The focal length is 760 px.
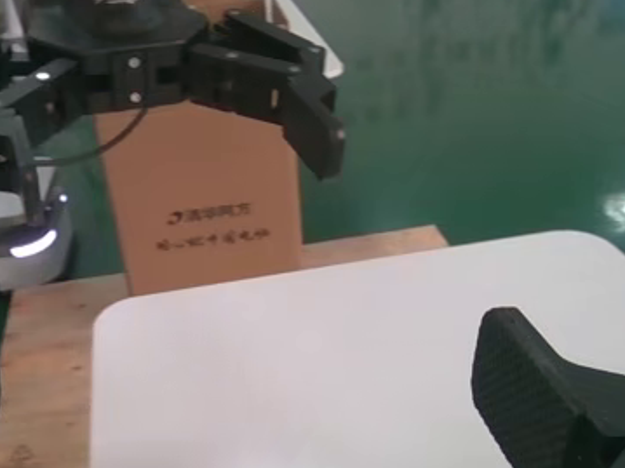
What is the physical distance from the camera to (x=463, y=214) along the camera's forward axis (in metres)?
2.077

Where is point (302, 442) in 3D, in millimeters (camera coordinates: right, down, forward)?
(-10, 167, 602)

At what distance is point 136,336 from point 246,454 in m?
0.188

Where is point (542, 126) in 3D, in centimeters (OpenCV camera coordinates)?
(69.4, -32.7, 251.5)

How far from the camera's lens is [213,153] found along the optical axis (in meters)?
1.401

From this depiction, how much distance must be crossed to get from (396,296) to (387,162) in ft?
5.140

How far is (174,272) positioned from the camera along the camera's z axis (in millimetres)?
1520

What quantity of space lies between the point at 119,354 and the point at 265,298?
0.165 m

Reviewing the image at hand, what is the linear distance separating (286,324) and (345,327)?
5.7cm

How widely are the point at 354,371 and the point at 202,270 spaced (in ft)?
2.911

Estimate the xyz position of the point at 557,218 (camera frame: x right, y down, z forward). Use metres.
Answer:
(0.612, -0.034, 2.061)

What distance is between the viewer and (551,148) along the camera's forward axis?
2.381 meters

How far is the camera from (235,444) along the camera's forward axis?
59.7 centimetres

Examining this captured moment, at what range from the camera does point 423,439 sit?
612 millimetres

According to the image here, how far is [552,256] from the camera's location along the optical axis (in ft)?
2.837

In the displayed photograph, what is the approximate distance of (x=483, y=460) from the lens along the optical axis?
59.6cm

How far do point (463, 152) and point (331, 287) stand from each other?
1660 millimetres

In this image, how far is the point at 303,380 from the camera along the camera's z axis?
67.0 cm
